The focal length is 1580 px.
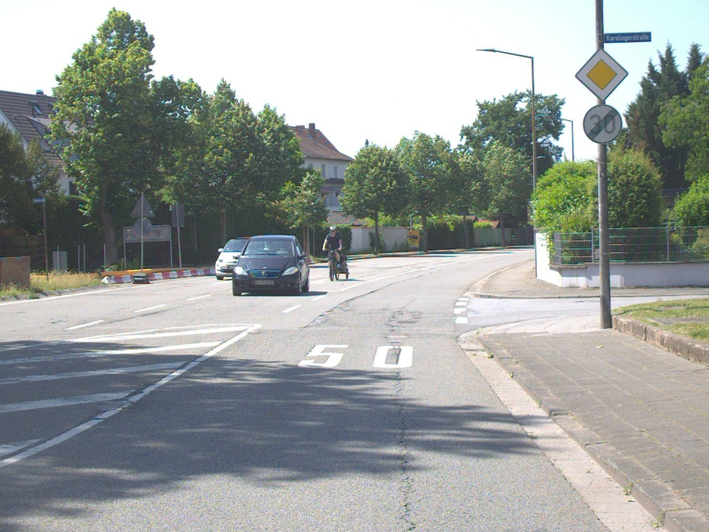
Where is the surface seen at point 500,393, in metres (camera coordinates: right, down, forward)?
(1.51, 1.31, 16.45)

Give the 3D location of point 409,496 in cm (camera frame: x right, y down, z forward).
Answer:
(34, 141, 974)

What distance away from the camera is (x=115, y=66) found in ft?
217

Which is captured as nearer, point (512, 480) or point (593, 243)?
point (512, 480)

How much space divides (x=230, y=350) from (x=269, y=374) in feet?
13.7

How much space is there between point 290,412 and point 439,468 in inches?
142

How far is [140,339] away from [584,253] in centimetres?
1975

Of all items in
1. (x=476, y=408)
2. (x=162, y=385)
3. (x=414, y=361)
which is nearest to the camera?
(x=476, y=408)

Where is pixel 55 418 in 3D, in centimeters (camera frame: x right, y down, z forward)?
(-259, 131, 1367)

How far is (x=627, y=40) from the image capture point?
78.6 ft

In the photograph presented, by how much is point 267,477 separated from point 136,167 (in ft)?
187

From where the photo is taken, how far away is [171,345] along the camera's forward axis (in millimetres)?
23778

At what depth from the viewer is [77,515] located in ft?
29.0

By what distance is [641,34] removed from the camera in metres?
23.8

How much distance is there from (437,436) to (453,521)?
3.86m

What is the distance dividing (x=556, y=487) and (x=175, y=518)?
103 inches

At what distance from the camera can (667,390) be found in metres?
15.2

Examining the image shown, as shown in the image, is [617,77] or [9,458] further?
[617,77]

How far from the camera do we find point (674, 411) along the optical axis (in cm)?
1349

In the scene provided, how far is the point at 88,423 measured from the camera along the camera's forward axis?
13.4m

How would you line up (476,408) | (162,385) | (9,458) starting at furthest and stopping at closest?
(162,385)
(476,408)
(9,458)

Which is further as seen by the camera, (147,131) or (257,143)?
(257,143)

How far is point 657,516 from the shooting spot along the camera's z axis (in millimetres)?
8969
